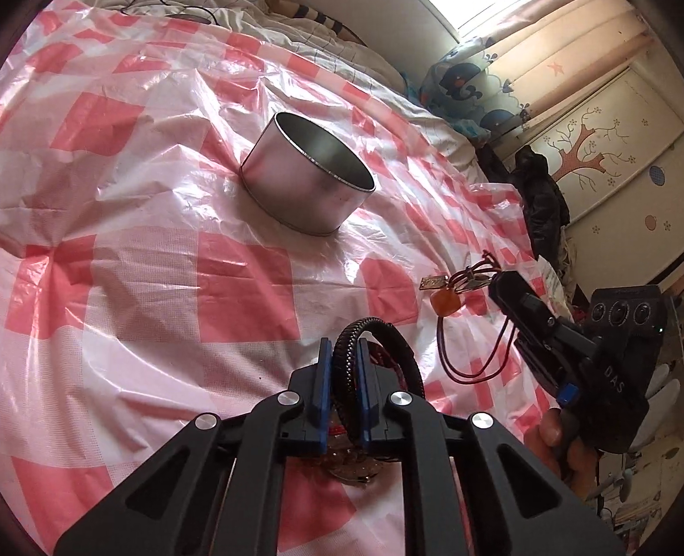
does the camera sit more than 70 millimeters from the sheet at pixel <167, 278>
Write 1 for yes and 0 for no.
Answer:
1
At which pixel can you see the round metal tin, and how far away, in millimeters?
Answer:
<306, 178>, 158 millimeters
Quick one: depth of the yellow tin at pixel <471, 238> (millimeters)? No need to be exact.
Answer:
not in this picture
